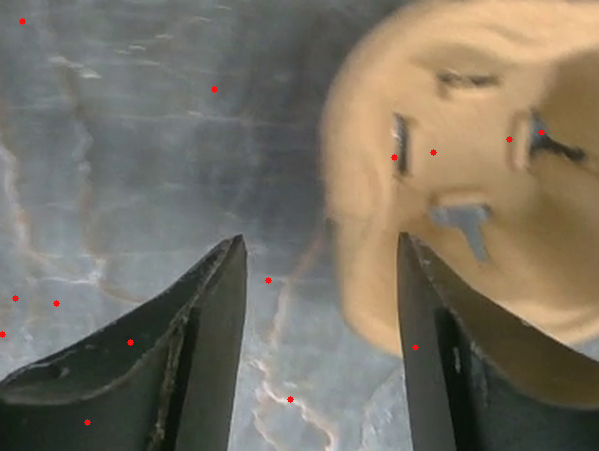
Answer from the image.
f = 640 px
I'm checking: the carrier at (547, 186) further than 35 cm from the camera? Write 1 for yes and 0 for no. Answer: 0
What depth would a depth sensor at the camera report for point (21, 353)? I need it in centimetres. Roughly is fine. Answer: 22 cm
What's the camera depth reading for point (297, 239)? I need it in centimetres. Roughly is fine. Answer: 21 cm
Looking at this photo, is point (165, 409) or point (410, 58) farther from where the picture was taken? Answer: point (410, 58)
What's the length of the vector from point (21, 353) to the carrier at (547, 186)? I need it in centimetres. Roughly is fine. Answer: 18 cm
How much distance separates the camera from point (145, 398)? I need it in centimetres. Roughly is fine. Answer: 7 cm
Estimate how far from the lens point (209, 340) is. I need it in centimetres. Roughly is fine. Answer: 11 cm
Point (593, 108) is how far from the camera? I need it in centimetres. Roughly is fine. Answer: 18 cm
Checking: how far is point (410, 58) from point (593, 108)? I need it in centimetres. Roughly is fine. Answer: 7 cm
